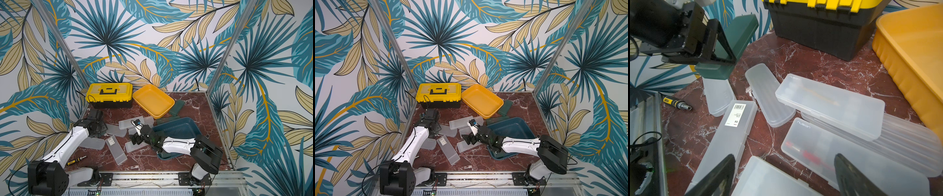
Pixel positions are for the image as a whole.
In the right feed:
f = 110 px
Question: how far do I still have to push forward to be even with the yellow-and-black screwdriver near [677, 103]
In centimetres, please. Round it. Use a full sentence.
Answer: Ignoring sideways offset, the yellow-and-black screwdriver near [677, 103] is ahead of the fingertips along the gripper's pointing direction by 22 cm.

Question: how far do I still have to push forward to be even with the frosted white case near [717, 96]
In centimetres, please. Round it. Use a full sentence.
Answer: Ignoring sideways offset, the frosted white case near [717, 96] is ahead of the fingertips along the gripper's pointing direction by 22 cm.

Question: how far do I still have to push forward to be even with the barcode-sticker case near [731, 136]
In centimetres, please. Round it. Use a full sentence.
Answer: Ignoring sideways offset, the barcode-sticker case near [731, 136] is ahead of the fingertips along the gripper's pointing direction by 11 cm.

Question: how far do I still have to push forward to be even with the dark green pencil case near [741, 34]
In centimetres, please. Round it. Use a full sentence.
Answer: Ignoring sideways offset, the dark green pencil case near [741, 34] is ahead of the fingertips along the gripper's pointing direction by 23 cm.

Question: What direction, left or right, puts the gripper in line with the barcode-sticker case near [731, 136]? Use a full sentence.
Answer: To center on the barcode-sticker case near [731, 136], the arm must translate left.

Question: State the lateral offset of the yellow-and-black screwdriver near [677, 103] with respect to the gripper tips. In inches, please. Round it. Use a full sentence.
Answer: The lateral shift required before the jaws line up with the yellow-and-black screwdriver near [677, 103] is 13 in left.

